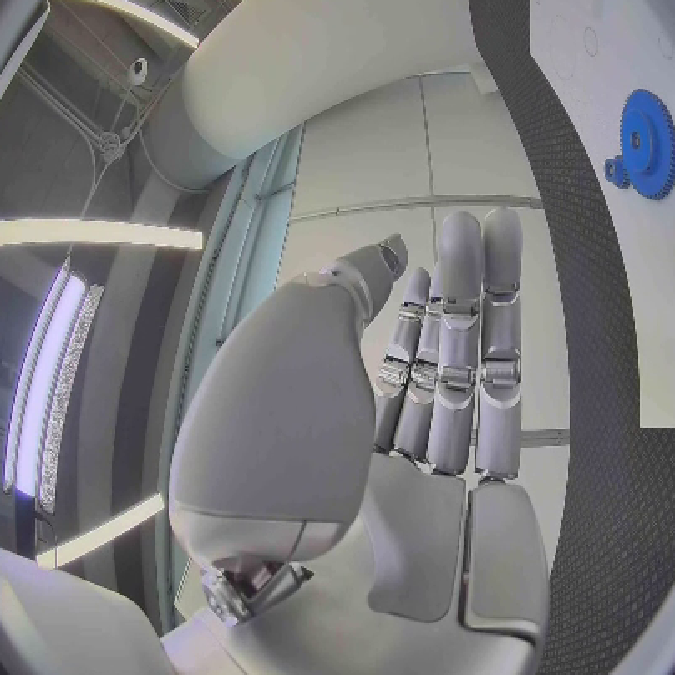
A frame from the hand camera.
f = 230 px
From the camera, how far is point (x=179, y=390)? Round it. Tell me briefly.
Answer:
The estimated depth of point (x=179, y=390) from the camera is 165 centimeters.
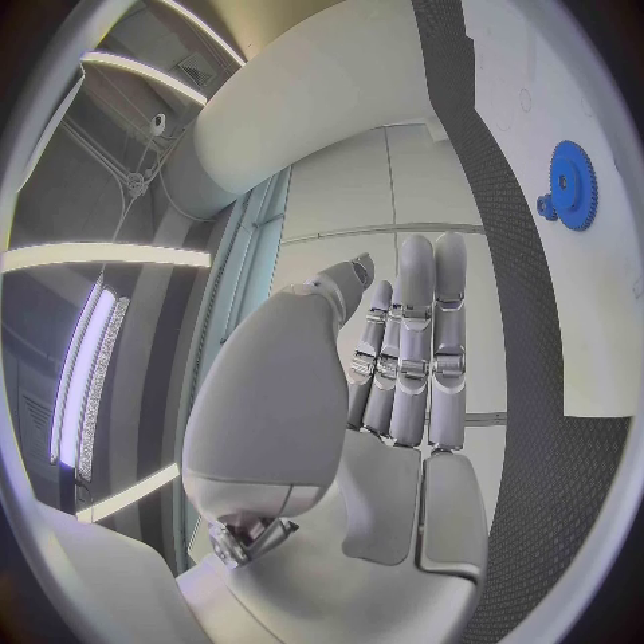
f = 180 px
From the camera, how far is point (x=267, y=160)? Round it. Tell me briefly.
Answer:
The estimated depth of point (x=267, y=160) from the camera is 109 centimeters.
